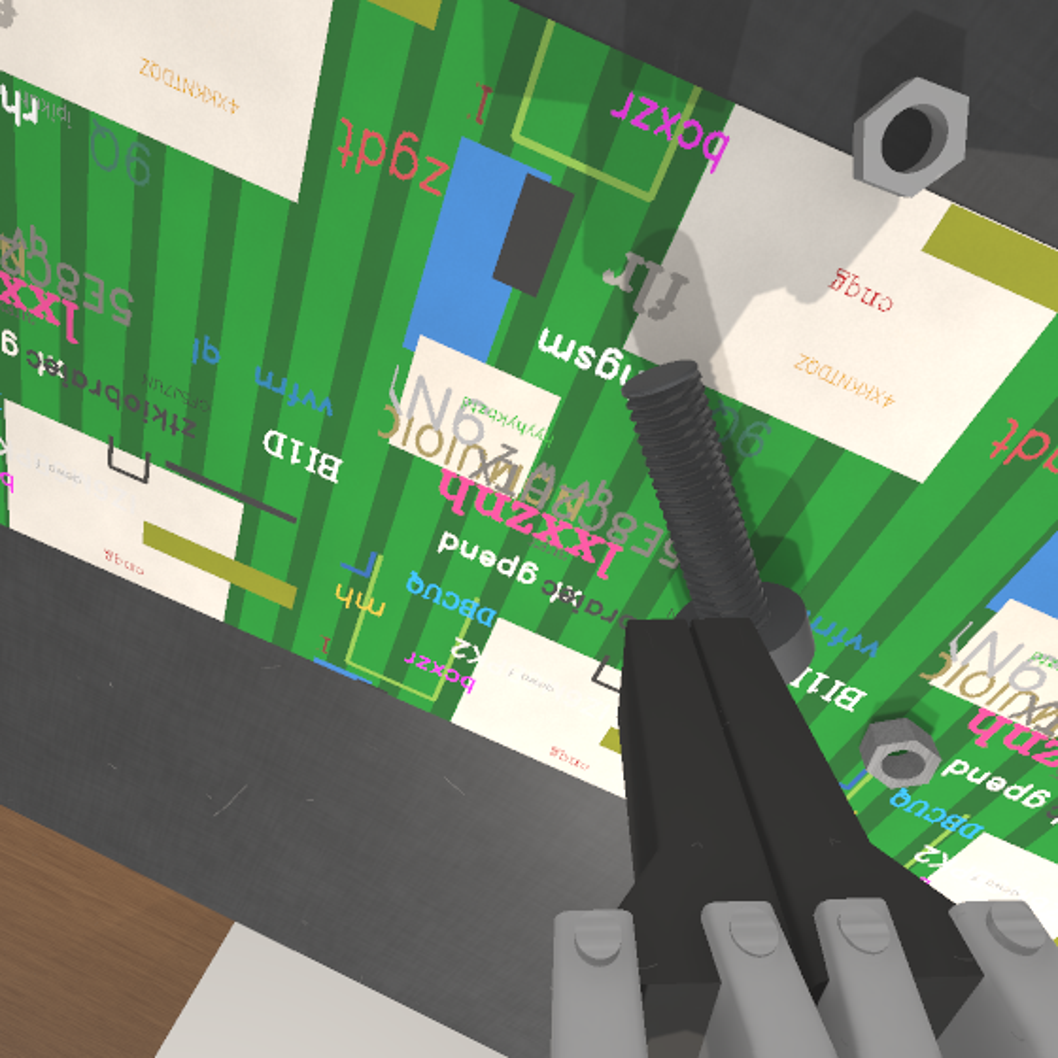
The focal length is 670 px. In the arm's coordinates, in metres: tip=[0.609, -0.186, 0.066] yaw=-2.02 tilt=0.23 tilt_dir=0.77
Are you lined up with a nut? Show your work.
Nut: pixel (939, 150)
Going straight down, the gripper lands at: (680, 508)
Gap right in the image ≈ 0.045 m
Gap up in the image ≈ 0.079 m
Image right, in the arm's axes = (cos(yaw), sin(yaw)) = (cos(-2.02), sin(-2.02)) = (-0.434, -0.901)
Image up, in the arm's axes = (-sin(yaw), cos(yaw)) = (0.901, -0.434)
Move = gap right · image right + gap up · image up = 0.045 · (-0.434, -0.901) + 0.079 · (0.901, -0.434) = (0.052, -0.075) m
Target = tip + move = (0.609, -0.186) + (0.052, -0.075) = (0.661, -0.261) m
Length of the move = √(0.052² + (-0.075)²) = 0.091 m
Lined up (within 0.02 m)? 0.091 ≥ 0.02, so no
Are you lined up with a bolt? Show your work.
Bolt: pixel (709, 514)
Going straight down, the gripper lands at: (680, 508)
Gap right in the image ≈ 0.007 m
Gap up in the image ≈ -0.001 m
Image right, in the arm's axes = (cos(yaw), sin(yaw)) = (cos(-2.02), sin(-2.02)) = (-0.434, -0.901)
Image up, in the arm's axes = (-sin(yaw), cos(yaw)) = (0.901, -0.434)
Move = gap right · image right + gap up · image up = 0.007 · (-0.434, -0.901) + (-0.001) · (0.901, -0.434) = (-0.004, -0.006) m
Target = tip + move = (0.609, -0.186) + (-0.004, -0.006) = (0.605, -0.192) m
Length of the move = √((-0.004)² + (-0.006)²) = 0.007 m
Lined up (within 0.02 m)? 0.007 < 0.02, so yes
